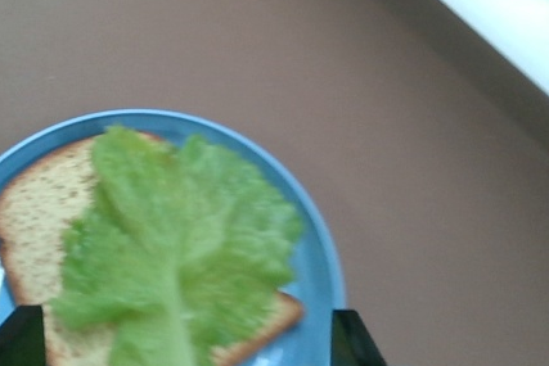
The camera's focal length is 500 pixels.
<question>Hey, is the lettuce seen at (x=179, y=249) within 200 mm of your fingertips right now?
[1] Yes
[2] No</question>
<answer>1</answer>
